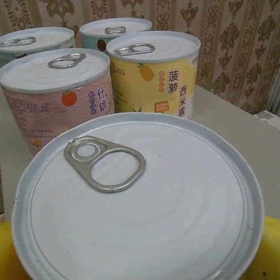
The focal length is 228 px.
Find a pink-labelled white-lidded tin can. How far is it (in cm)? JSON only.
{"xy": [63, 111], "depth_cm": 13.7}
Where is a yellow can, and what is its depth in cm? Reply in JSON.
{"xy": [153, 76], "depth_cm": 16.2}
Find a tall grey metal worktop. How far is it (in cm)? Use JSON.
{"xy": [250, 146], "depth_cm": 17.1}
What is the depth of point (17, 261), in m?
0.064
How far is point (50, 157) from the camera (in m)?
0.090
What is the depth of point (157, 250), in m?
0.061
